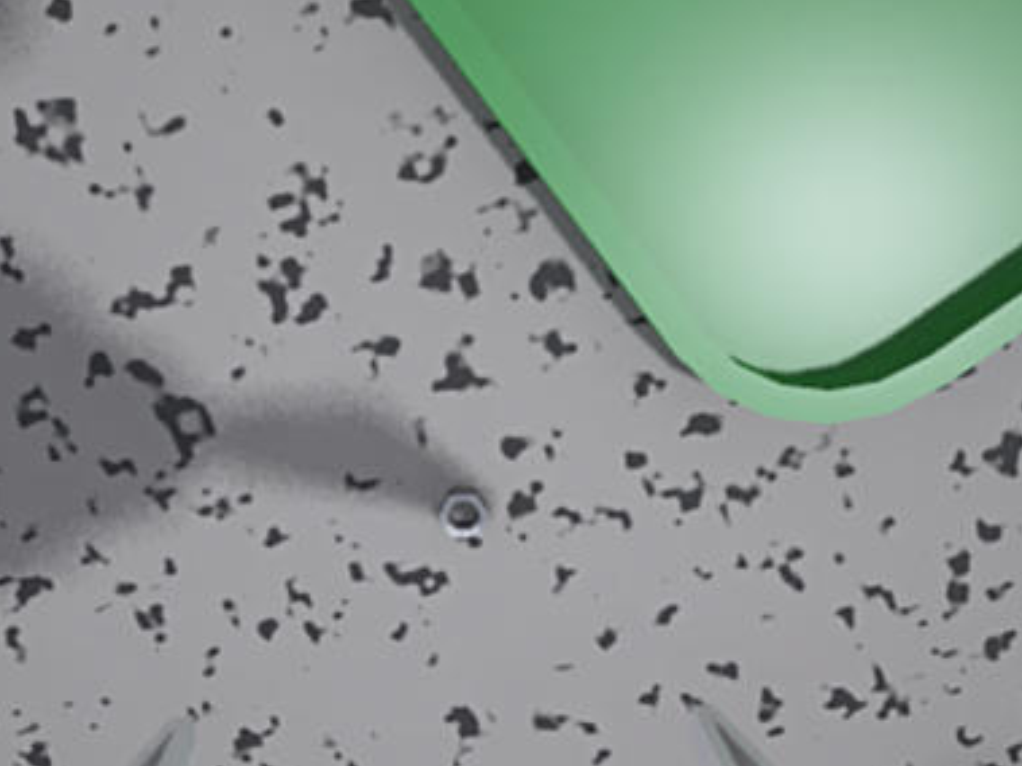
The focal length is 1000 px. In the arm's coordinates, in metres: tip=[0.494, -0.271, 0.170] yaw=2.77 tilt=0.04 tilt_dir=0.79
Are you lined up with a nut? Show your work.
Nut: at (462, 527)
Going straight down, the gripper lands at: (442, 534)
Offset right in the picture ≈ 0.004 m
Offset up in the picture ≈ 0.003 m
Picture right, in the arm's axes = (cos(yaw), sin(yaw)) = (cos(2.77), sin(2.77)) = (-0.932, 0.363)
Picture up, in the arm's axes = (-sin(yaw), cos(yaw)) = (-0.363, -0.932)
Move = offset right × picture right + offset up × picture up = 0.004 × (-0.932, 0.363) + 0.003 × (-0.363, -0.932) = (-0.005, -0.001) m
Target = tip + move = (0.494, -0.271) + (-0.005, -0.001) = (0.489, -0.272) m
Length of the move = √((-0.005)² + (-0.001)²) = 0.005 m
Lined up (within 0.02 m)? 0.005 < 0.02, so yes
